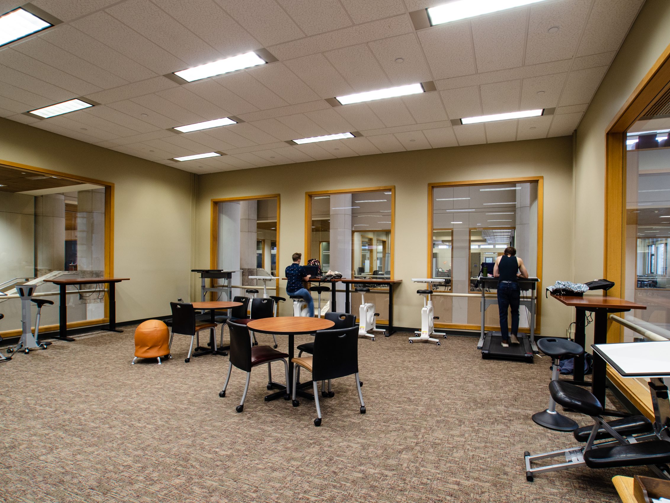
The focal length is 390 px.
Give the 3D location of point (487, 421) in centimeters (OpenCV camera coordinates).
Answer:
(134, 150, 336)

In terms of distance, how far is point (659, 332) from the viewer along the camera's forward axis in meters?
3.12

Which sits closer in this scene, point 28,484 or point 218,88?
point 28,484

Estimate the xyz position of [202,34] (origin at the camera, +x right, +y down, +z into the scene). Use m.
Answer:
(-1.32, -2.17, 3.90)

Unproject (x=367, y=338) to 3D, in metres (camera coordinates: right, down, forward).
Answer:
(0.62, 1.62, 7.20)

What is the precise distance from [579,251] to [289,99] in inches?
196

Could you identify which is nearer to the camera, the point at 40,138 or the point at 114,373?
the point at 114,373

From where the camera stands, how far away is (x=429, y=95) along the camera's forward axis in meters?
5.24

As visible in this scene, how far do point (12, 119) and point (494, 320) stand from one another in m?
9.15

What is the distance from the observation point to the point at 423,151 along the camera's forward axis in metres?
7.80

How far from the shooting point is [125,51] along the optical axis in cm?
425

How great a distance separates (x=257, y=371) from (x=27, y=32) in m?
4.41

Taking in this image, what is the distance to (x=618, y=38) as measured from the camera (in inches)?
149

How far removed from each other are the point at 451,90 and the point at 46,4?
4.37m

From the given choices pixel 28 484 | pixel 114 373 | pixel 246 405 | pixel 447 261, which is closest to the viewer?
pixel 28 484

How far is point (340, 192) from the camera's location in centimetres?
849

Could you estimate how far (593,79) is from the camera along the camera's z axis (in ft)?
15.3

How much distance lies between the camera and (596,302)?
11.4 feet

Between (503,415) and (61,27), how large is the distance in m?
5.59

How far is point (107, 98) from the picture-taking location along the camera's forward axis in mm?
5544

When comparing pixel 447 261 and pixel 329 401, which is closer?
pixel 329 401

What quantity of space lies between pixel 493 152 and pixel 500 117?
1.37 m

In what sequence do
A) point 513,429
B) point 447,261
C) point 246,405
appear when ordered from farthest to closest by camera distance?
1. point 447,261
2. point 246,405
3. point 513,429
